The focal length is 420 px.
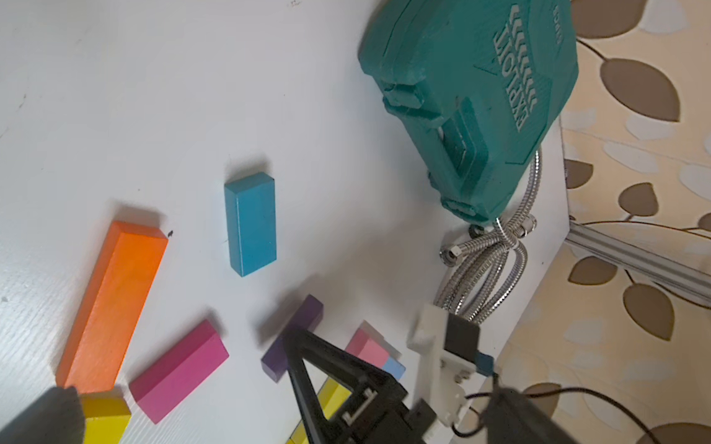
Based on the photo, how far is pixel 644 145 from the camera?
2.125ft

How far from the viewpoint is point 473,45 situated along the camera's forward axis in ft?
0.968

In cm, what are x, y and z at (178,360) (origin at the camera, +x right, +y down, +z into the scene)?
(-11.4, 8.2, 25.9)

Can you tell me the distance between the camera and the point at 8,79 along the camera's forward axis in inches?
5.65

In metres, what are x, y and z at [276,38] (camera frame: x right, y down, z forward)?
(-0.048, -0.103, 0.233)

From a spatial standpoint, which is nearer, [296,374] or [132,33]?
[132,33]

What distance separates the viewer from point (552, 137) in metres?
0.657

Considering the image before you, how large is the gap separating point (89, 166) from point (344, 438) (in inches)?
8.96

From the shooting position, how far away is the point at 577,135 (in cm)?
70.5

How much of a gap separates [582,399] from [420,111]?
2.435 feet

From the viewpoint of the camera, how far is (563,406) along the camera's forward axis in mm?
858

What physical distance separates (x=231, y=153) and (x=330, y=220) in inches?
4.55

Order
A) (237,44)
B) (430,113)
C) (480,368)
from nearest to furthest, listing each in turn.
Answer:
(237,44) < (430,113) < (480,368)

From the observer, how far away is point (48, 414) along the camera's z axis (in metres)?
0.078

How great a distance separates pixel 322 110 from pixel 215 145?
0.279ft

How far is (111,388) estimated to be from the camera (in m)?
0.224

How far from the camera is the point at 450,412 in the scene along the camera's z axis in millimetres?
362

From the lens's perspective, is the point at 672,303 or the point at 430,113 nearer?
the point at 430,113

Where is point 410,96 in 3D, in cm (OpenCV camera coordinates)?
(3.5, -8.1, 28.6)

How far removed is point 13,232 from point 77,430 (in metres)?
0.128

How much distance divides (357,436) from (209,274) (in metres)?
0.139

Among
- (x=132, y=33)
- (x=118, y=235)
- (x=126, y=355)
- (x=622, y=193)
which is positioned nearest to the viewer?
(x=132, y=33)

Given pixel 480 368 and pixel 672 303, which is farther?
pixel 672 303
